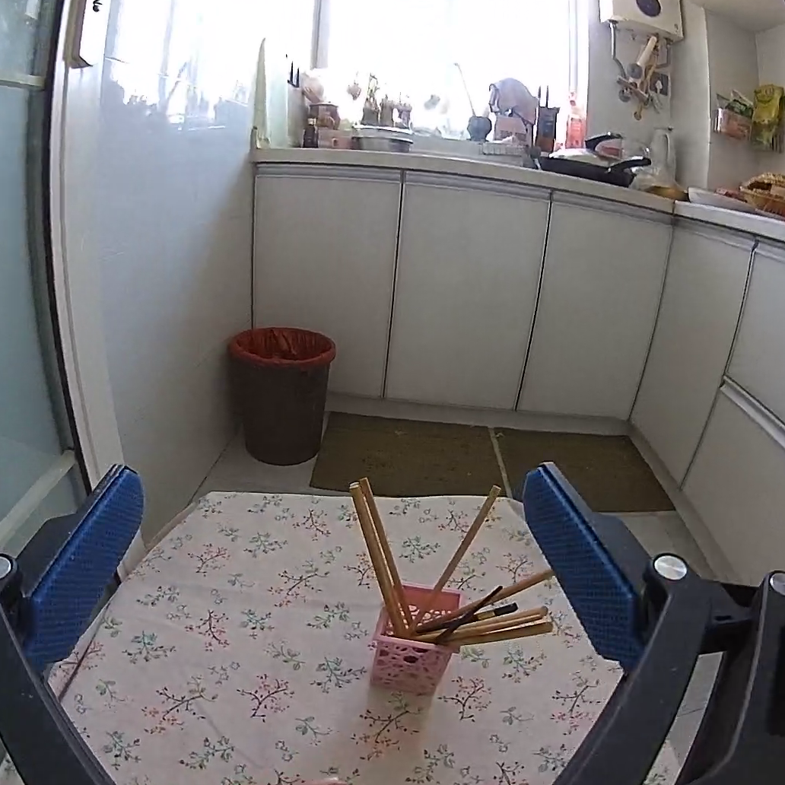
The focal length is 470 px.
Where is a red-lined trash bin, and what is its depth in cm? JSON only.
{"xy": [281, 392], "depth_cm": 109.2}
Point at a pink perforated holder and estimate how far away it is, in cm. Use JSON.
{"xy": [411, 651], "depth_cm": 34.7}
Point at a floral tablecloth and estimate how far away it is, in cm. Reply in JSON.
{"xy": [215, 611], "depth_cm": 45.8}
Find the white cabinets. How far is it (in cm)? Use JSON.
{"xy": [474, 300], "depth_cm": 123.1}
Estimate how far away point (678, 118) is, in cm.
130.0
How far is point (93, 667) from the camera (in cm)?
34.5
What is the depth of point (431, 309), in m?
1.26
